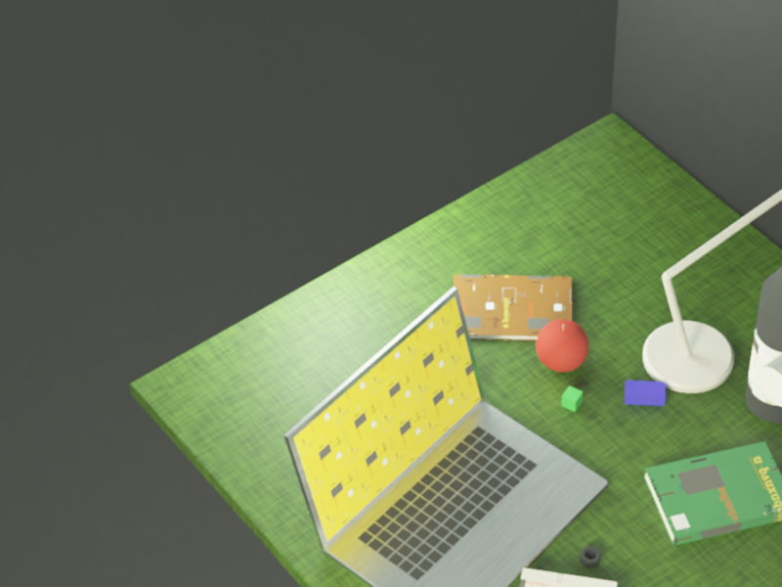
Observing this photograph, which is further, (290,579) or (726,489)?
(290,579)

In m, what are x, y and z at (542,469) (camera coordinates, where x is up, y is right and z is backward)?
(-0.251, 0.216, -3.139)

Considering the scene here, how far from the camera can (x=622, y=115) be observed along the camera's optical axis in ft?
11.975

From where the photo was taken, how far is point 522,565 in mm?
3026

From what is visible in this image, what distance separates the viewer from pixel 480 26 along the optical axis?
5.139 meters

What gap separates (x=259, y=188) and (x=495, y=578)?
1.937m

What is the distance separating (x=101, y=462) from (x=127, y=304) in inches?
16.37

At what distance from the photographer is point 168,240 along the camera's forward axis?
4.697m

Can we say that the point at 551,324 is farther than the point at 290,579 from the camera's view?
No

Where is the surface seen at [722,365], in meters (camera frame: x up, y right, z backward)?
(-0.107, 0.493, -3.253)

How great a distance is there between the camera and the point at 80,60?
509.6 cm

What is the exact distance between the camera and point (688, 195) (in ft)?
11.548

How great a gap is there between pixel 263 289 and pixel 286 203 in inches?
10.08

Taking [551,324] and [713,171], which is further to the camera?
[713,171]

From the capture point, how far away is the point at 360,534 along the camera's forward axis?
3.069 metres

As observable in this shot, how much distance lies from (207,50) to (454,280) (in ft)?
6.148

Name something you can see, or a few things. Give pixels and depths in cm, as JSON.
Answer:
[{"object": "nut", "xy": [589, 552], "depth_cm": 304.4}, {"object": "book", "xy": [512, 304], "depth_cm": 335.7}]

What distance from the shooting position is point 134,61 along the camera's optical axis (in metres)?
5.089
